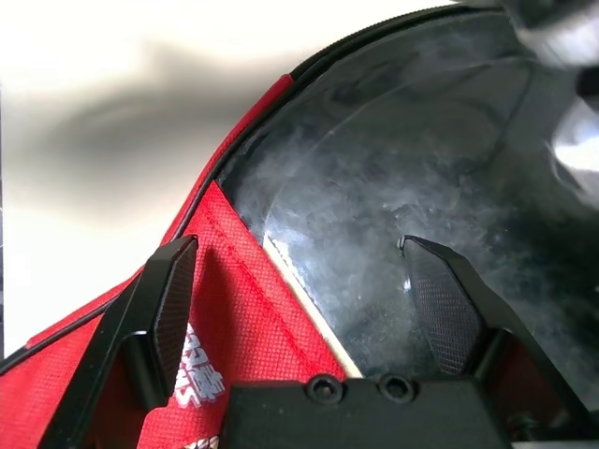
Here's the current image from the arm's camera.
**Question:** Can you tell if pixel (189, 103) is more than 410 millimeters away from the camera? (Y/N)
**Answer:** N.

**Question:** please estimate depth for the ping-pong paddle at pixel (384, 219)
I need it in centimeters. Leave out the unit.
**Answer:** 15.1

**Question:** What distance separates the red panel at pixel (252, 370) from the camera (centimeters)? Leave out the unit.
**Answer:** 13.6

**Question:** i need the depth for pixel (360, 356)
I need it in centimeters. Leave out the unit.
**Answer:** 14.0

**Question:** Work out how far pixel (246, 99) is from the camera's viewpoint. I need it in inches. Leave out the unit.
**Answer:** 6.4

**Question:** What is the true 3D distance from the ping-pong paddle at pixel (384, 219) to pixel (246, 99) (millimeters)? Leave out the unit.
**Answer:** 80

